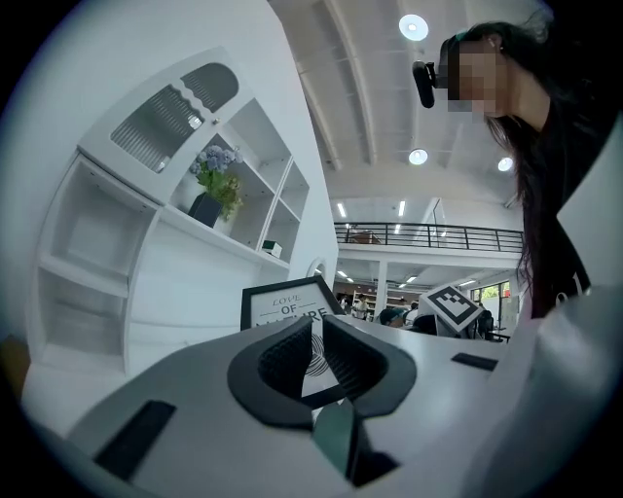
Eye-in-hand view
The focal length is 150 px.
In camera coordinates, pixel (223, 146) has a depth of 0.450 m.
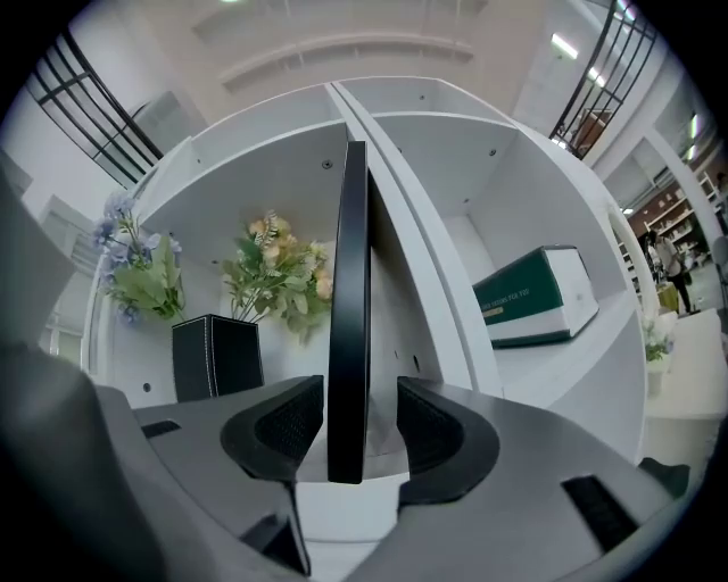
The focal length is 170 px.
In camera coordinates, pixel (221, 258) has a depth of 0.341 m.
